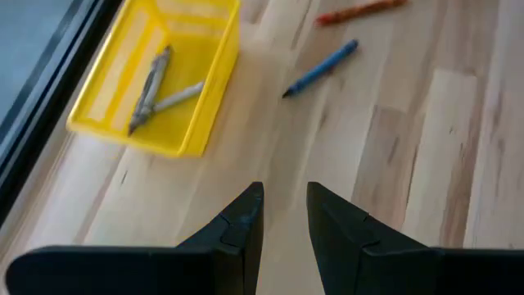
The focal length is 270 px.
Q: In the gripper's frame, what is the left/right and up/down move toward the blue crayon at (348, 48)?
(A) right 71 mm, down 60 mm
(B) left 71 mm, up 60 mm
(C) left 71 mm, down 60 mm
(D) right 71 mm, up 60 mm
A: D
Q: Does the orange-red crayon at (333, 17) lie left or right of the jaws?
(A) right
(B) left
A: A
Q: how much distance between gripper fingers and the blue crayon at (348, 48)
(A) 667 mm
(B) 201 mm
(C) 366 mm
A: B
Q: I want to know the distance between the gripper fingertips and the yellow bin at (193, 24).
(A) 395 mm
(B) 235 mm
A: B
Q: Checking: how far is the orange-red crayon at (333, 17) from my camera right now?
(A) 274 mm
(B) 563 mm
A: A
